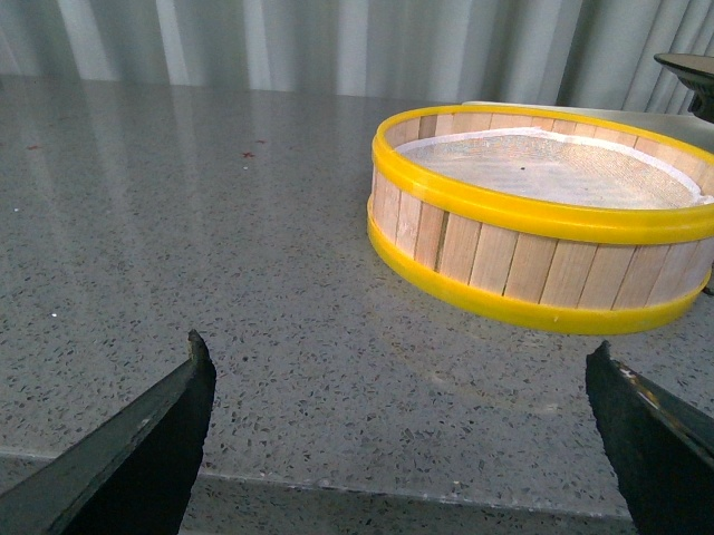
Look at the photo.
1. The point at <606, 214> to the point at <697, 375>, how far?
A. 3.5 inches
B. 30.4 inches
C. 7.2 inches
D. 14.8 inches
A.
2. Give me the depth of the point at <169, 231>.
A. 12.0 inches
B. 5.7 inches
A.
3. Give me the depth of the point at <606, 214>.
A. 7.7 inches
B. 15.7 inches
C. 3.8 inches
A.
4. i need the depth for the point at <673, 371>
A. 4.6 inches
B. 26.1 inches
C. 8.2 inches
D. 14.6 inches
C.
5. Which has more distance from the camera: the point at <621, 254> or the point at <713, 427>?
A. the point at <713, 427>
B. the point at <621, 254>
B.
